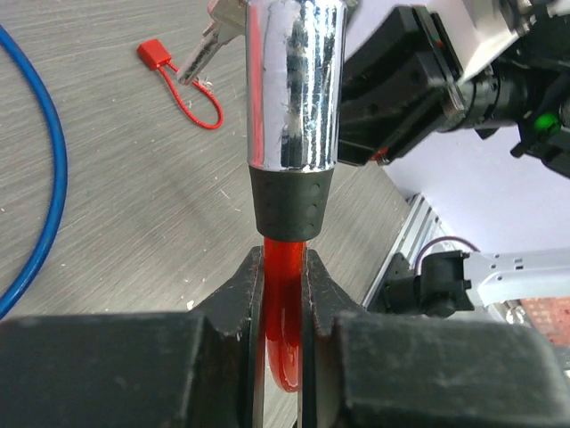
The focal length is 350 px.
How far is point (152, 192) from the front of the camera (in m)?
0.41

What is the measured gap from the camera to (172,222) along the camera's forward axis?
40.8 cm

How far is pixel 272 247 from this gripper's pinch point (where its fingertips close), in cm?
4.5

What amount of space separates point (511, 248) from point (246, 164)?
629 mm

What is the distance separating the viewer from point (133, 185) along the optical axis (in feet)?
1.29

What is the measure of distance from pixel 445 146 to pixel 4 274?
0.74 m

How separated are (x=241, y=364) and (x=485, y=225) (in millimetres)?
838

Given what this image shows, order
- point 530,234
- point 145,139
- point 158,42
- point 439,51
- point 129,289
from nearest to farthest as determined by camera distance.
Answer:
1. point 439,51
2. point 129,289
3. point 145,139
4. point 158,42
5. point 530,234

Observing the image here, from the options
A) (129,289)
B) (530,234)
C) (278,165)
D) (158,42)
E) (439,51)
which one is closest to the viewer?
(278,165)

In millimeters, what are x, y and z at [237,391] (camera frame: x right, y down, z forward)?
(-9, 32, 63)

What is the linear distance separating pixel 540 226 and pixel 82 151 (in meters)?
0.82

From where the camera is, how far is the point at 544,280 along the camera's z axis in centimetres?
42.2

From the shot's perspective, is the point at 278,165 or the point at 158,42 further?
the point at 158,42

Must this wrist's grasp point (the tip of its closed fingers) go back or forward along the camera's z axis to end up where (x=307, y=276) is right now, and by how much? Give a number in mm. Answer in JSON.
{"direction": "back", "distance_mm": 42}

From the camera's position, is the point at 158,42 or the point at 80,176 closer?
the point at 80,176

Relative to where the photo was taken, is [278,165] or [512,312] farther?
[512,312]

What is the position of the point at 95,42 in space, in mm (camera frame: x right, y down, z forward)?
(-234, -214, 426)

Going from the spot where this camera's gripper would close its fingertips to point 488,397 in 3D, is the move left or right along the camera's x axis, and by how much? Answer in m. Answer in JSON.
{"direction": "right", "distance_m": 0.020}

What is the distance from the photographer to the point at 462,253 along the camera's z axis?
0.50 m

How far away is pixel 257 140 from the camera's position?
8.9 centimetres

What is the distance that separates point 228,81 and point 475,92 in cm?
39.9

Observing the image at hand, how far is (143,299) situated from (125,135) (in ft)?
0.63

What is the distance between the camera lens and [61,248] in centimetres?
32.9

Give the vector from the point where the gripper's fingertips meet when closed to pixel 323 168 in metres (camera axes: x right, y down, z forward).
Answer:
(0.012, -0.029, -0.058)

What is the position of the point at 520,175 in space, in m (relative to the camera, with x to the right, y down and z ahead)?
(0.459, -0.079, 0.674)

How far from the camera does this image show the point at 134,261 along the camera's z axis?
1.203ft

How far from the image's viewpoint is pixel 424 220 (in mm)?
782
